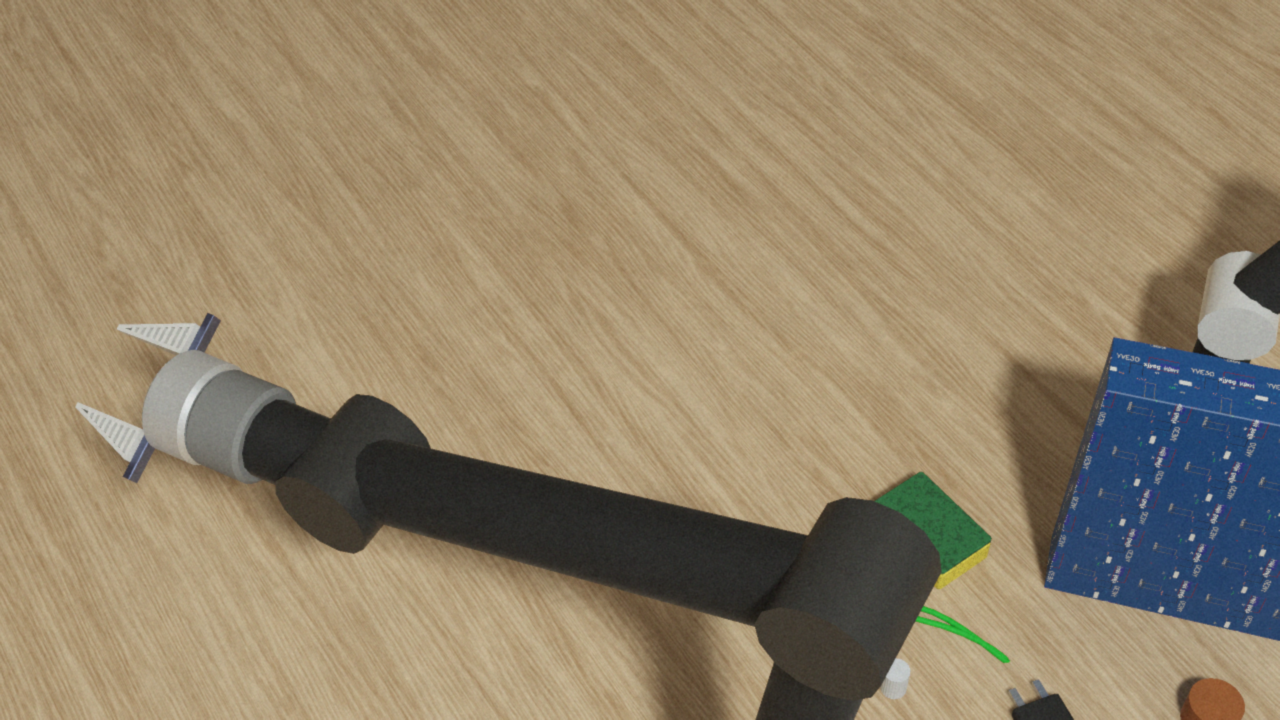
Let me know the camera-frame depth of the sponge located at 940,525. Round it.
1.4 meters.
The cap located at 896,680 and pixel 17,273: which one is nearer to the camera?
The cap located at 896,680.
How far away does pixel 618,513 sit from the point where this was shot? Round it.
0.9 meters.
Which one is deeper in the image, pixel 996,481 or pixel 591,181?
Pixel 591,181.
